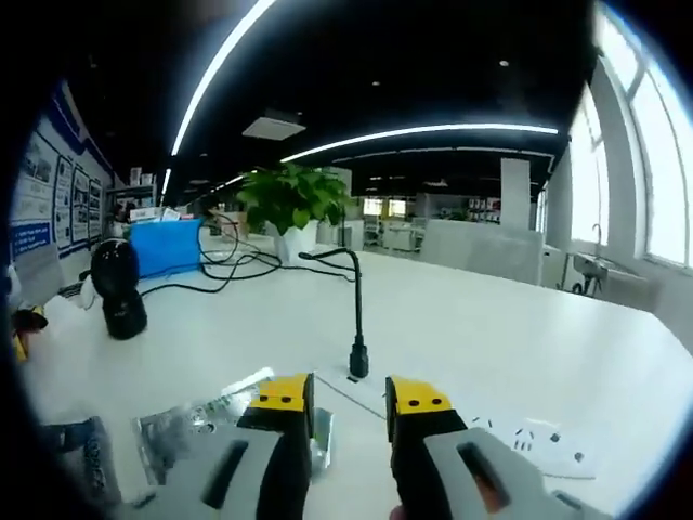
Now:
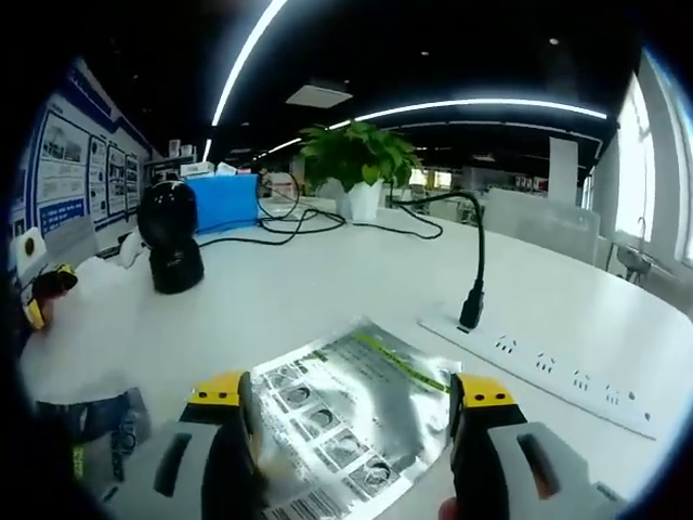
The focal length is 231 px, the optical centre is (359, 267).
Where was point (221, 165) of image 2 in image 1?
[167, 210]
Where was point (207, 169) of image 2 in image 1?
[154, 215]
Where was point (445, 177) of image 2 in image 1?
[399, 205]
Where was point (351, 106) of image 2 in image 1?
[304, 139]
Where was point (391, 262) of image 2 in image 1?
[308, 309]
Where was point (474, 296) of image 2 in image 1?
[357, 350]
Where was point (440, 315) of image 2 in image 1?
[334, 365]
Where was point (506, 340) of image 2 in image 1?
hidden
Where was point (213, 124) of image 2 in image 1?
[173, 153]
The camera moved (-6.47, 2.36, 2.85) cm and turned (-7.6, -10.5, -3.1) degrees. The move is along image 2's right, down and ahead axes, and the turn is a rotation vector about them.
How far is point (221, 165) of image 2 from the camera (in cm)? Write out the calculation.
In image 1: (167, 210)
Lens distortion: too large to triangulate
Estimated depth ≈ 47.3 cm
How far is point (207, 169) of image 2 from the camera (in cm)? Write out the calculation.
In image 1: (154, 215)
Lens distortion: too large to triangulate
Estimated depth ≈ 43.7 cm
